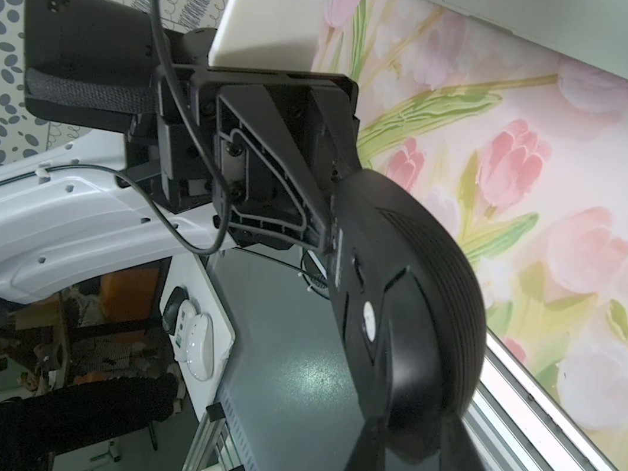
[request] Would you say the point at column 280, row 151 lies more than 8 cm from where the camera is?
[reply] yes
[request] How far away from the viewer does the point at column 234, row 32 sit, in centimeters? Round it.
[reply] approx. 19 cm
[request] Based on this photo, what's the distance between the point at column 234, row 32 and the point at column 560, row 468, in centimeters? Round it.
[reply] approx. 36 cm
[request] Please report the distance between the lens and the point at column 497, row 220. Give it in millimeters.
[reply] approx. 331 mm
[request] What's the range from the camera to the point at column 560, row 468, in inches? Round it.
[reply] approx. 11 in
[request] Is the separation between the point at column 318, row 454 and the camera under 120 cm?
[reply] yes
